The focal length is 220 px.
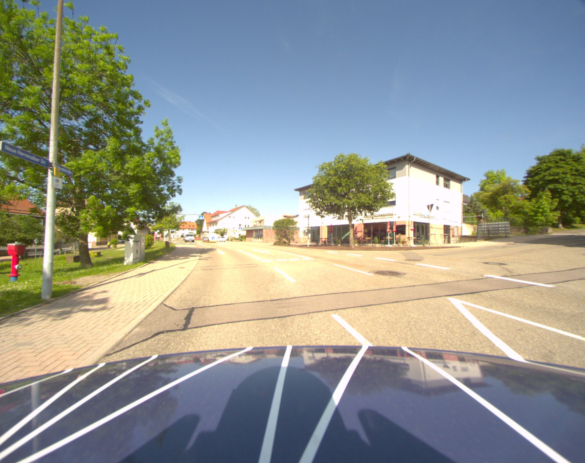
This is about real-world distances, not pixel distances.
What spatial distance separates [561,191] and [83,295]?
48375mm

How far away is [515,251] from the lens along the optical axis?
1534 centimetres

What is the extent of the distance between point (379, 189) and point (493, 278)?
10.8m

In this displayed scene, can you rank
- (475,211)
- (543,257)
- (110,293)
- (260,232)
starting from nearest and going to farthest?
(110,293) < (543,257) < (475,211) < (260,232)

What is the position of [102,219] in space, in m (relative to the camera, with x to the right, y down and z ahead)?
(-7.06, -0.43, 8.21)

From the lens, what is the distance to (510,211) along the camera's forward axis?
3198 centimetres

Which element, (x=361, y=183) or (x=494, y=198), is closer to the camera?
(x=361, y=183)

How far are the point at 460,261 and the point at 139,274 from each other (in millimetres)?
15735

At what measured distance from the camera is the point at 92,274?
8863 mm

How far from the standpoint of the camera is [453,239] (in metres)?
28.0

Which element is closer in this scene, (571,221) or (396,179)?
(396,179)

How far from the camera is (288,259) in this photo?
14.1 meters

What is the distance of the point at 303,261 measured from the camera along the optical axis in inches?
530

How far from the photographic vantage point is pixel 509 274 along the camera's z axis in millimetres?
8828

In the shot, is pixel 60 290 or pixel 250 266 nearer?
pixel 60 290

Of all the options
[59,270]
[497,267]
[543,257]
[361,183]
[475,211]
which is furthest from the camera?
[475,211]

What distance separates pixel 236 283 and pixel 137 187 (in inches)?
227

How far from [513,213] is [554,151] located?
10.9 metres

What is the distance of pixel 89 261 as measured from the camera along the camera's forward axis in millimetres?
11830

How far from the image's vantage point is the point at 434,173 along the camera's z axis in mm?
25524

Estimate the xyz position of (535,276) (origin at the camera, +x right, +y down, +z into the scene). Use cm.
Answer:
(889, 165, 830)

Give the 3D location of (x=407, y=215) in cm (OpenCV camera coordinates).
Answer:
(1143, -158, 2247)

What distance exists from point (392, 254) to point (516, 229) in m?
24.6
